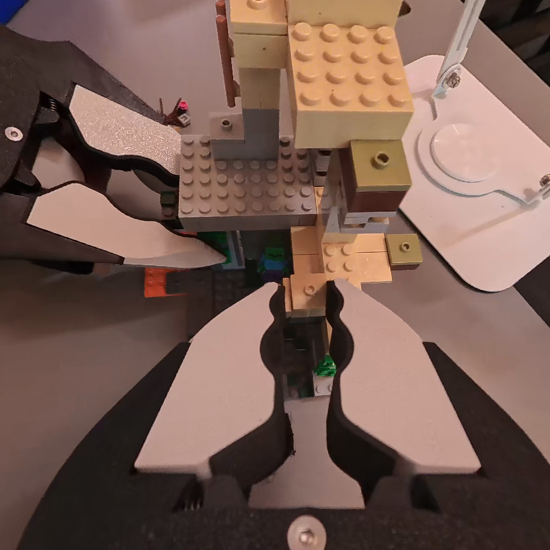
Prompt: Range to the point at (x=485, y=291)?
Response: Around 245 millimeters

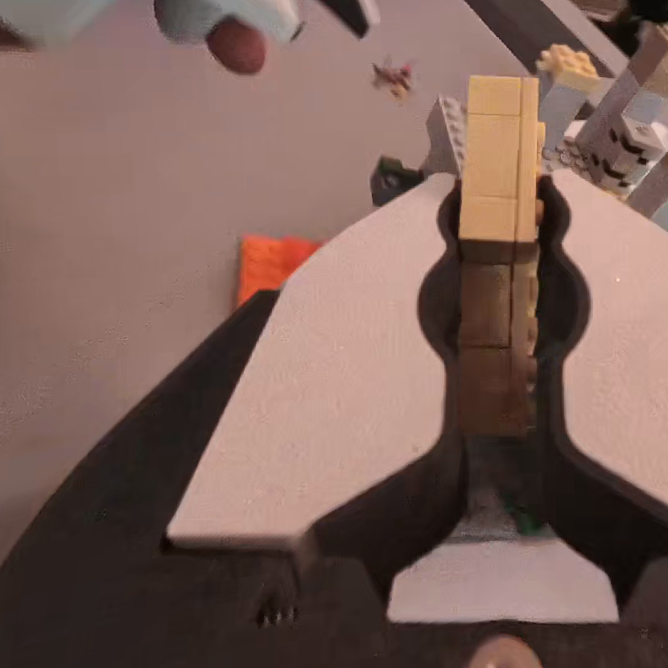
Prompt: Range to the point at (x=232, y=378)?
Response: Around 88 millimeters

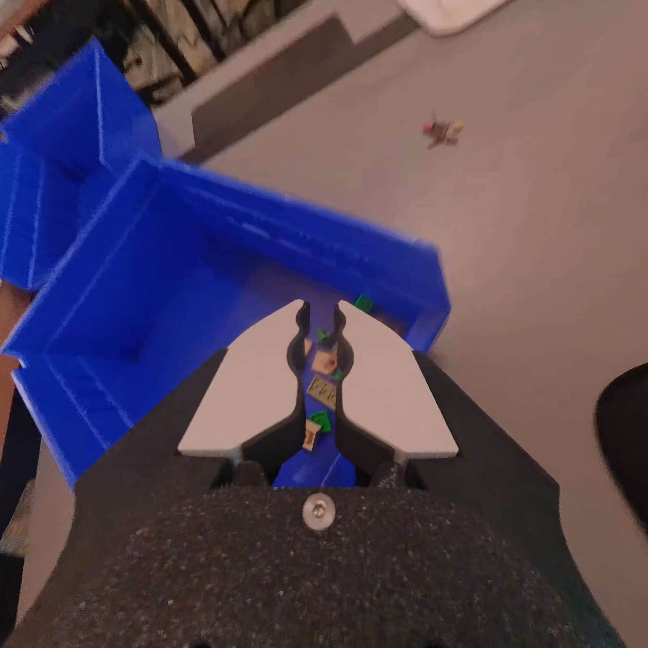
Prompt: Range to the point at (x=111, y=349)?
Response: Around 295 millimeters

